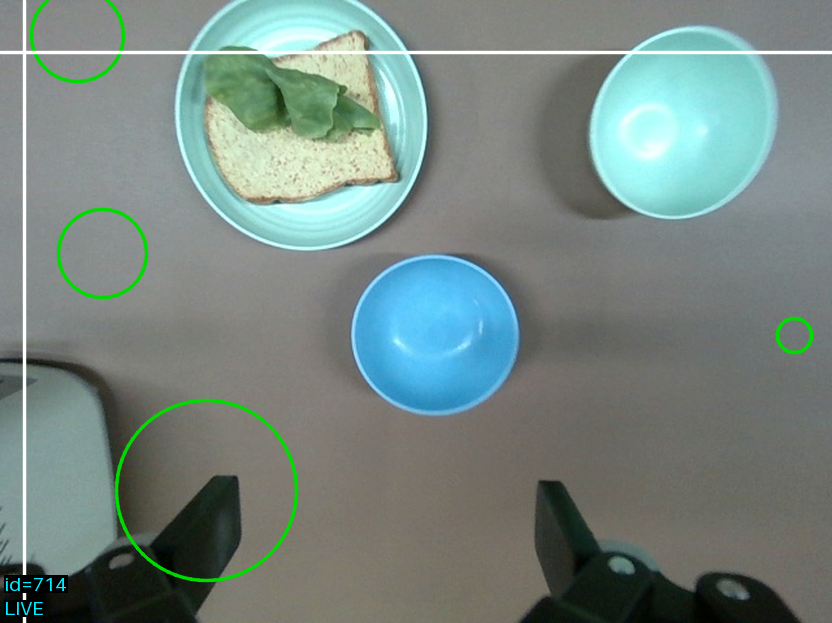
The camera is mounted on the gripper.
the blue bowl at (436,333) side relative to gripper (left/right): Right
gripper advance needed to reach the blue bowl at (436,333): 29.4 cm
